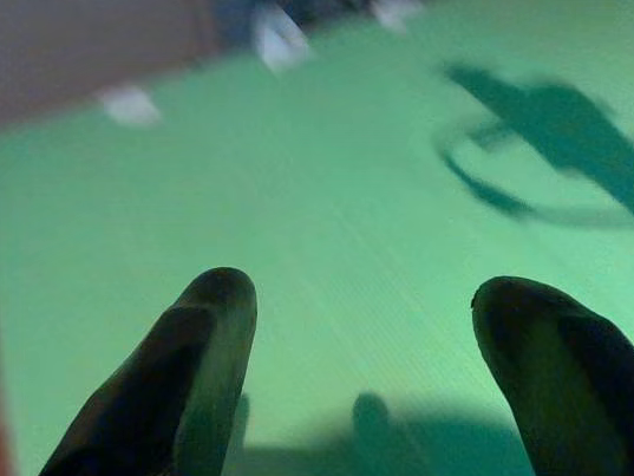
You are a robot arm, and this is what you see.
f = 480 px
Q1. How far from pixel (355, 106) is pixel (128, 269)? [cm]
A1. About 18.8 cm.

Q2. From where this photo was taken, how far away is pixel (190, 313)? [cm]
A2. About 7.8 cm.

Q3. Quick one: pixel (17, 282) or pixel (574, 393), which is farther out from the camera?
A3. Pixel (17, 282).

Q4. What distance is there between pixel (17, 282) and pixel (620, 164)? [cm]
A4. About 36.7 cm.

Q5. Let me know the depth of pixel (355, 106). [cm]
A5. About 34.1 cm.

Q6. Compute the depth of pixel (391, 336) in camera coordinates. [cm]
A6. About 23.2 cm.

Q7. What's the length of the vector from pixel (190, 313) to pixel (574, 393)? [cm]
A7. About 6.0 cm.

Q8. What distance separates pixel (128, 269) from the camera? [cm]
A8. About 26.6 cm.

